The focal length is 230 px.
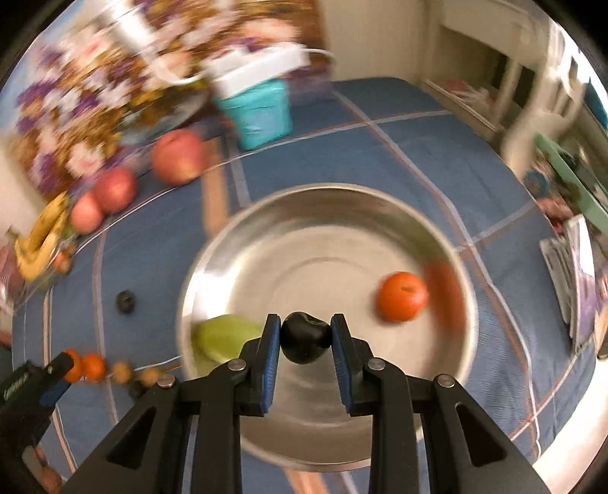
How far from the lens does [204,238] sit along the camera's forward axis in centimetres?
22.2

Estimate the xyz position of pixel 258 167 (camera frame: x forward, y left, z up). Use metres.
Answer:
(0.260, 0.053, 0.113)

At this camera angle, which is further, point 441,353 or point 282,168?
point 282,168

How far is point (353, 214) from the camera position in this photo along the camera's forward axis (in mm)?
207

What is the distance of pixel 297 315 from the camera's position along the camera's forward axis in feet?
0.379

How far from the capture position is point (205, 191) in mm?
254

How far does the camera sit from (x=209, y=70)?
175 mm

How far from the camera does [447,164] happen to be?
9.39 inches

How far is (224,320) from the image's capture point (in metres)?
0.161

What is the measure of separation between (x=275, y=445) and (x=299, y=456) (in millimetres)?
19

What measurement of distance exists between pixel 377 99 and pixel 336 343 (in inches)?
15.87

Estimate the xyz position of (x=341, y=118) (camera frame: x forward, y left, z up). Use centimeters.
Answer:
(29.5, -5.6, 21.0)

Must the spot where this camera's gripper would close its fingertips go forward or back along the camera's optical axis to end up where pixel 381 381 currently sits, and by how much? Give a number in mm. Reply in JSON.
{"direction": "back", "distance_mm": 63}

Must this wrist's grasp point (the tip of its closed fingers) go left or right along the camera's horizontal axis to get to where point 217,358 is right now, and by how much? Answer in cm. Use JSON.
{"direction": "left", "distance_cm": 6.6}

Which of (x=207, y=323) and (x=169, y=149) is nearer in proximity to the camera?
(x=207, y=323)

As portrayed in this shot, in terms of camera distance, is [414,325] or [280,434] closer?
[280,434]

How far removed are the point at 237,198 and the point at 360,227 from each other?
133 millimetres

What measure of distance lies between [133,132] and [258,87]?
0.697ft

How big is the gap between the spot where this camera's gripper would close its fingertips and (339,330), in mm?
34

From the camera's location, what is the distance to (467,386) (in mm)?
140

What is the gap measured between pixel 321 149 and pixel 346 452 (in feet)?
1.008

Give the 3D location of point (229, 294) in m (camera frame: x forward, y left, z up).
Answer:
(0.198, 0.065, -0.030)

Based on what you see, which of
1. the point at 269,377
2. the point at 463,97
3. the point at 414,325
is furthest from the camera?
the point at 463,97

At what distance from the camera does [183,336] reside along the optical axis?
15.9 cm

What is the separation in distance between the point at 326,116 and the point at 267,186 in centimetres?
16.7

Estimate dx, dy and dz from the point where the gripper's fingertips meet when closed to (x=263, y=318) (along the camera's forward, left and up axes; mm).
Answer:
(61, 34, -12)

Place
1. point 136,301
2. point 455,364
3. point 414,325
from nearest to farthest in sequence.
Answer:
point 455,364 → point 414,325 → point 136,301
